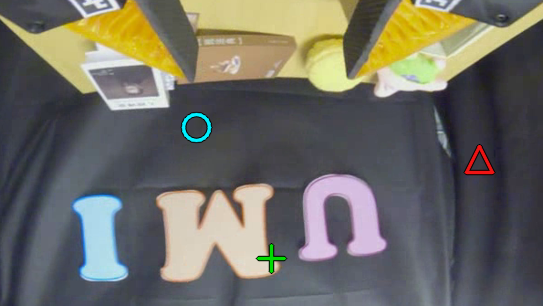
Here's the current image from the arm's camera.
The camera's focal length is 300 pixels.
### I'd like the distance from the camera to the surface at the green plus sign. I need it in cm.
~90.3 cm

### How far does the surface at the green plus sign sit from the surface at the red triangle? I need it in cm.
~82.8 cm

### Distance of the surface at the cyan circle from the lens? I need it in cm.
~97.1 cm

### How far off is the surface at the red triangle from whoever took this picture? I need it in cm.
~87.4 cm

